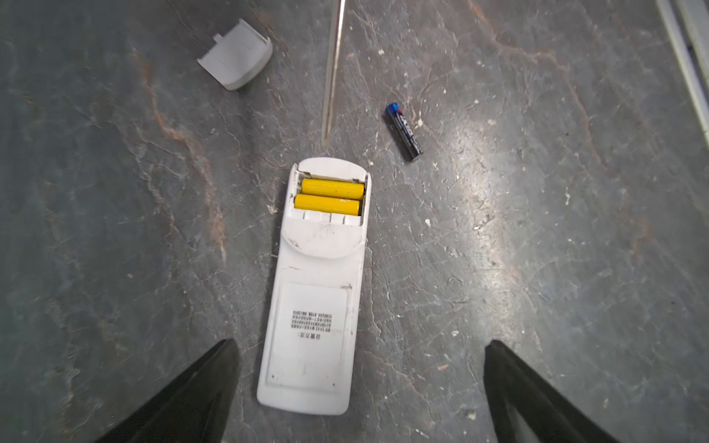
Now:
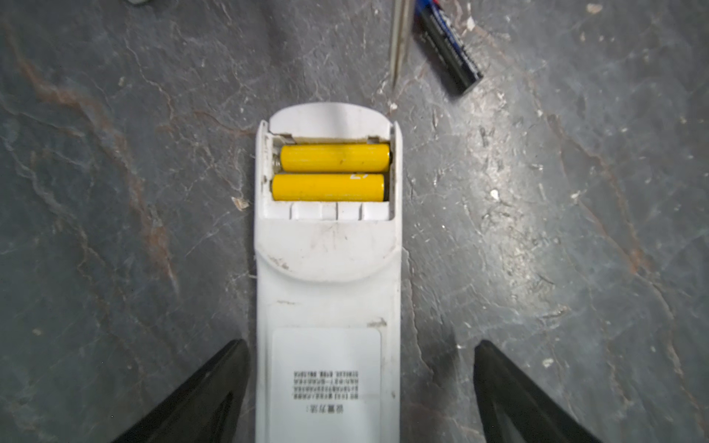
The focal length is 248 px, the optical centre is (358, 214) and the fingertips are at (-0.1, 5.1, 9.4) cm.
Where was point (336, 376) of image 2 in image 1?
[318, 316]
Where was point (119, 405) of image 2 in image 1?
[173, 330]
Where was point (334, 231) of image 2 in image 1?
[327, 228]
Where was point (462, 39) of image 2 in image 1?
[413, 131]
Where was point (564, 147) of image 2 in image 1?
[471, 198]
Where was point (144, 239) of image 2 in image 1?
[209, 225]
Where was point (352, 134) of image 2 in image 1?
[344, 176]
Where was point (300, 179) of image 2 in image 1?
[311, 197]
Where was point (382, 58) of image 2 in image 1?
[367, 135]
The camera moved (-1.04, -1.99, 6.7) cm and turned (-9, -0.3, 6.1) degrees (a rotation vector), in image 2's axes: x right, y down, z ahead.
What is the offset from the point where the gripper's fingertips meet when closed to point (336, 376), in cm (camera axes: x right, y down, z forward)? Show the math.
Same point in image 1: (318, 316)
Lens distortion: small
Corrected for the turn = (318, 316) rotated by (9, 0.3, -6.1) degrees = (330, 276)
Parallax in y = 276 − 376 = -100 px
Pixels from centre = 276 − 214 = 62 px
Depth = (focal length × move down − pixels from centre × move ahead) / parallax = (248 × (-1.99) − 62 × 6.7) / (-100) = (-493.52 − 415.4) / (-100) = -908.92 / (-100) = 9.1 cm
Right of the camera ≈ -0.8 cm
Down from the camera ≈ 5.6 cm
Offset = (right, down, depth) − fingertips = (-0.8, 5.6, 9.1) − (-0.1, 5.1, 9.4) = (-0.7, 0.5, -0.3) cm
Between the fingers? yes
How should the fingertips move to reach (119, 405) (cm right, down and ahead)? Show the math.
Same point in image 1: (173, 330)
Lens distortion: small
Corrected for the turn = (173, 330) rotated by (9, 0.3, -6.1) degrees = (197, 302)
Parallax in y = 302 − 405 = -103 px
Pixels from centre = 302 − 214 = 88 px
Depth = (focal length × move down − pixels from centre × move ahead) / parallax = (248 × (-1.99) − 88 × 6.7) / (-103) = (-493.52 − 589.6) / (-103) = -1083.12 / (-103) = 10.5 cm
Right of the camera ≈ -10.2 cm
Down from the camera ≈ 7.6 cm
Offset = (right, down, depth) − fingertips = (-10.2, 7.6, 10.5) − (-0.1, 5.1, 9.4) = (-10.1, 2.5, 1.1) cm
Between the fingers? no
